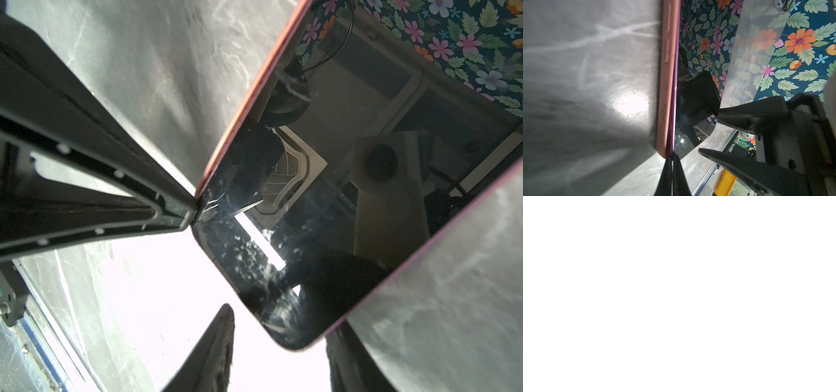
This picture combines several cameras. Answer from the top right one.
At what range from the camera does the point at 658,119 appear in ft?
0.27

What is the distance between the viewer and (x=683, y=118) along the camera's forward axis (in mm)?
96

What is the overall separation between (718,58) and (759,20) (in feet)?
0.51

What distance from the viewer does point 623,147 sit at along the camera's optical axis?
7.0 cm

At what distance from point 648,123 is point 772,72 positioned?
2.352 feet

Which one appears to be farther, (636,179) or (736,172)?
(736,172)

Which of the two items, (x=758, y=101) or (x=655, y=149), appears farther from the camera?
(x=758, y=101)

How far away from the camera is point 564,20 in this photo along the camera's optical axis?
1.36 inches

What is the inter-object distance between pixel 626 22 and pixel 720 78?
9.1cm

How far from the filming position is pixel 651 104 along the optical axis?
0.244 ft

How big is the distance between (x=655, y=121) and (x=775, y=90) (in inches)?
28.47

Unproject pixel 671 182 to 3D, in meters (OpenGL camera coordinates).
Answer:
(-0.001, -0.047, -0.065)

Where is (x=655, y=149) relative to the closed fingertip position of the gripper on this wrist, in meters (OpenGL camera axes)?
(-0.014, 0.010, -0.001)

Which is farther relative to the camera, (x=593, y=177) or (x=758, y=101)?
(x=758, y=101)

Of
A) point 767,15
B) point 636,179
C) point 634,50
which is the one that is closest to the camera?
point 634,50

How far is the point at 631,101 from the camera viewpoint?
62 millimetres

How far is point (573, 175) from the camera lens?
5.4 cm

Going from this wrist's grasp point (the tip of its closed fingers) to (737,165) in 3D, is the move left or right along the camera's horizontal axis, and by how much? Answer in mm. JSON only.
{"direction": "right", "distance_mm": 61}

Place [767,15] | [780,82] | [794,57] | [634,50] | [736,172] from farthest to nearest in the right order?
1. [780,82]
2. [794,57]
3. [767,15]
4. [736,172]
5. [634,50]

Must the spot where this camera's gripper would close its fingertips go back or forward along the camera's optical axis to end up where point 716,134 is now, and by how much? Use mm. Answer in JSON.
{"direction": "forward", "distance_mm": 150}

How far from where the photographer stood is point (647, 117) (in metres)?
0.08

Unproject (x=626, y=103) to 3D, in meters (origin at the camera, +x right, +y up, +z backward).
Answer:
(-0.026, -0.002, -0.060)

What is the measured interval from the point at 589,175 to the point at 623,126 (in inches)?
1.20

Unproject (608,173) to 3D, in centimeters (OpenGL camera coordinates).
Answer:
(-4.2, -4.4, -6.9)

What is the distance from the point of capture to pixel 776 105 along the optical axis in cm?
11.2

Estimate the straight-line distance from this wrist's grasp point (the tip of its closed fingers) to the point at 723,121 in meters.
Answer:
0.09

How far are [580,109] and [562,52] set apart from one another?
0.82 inches
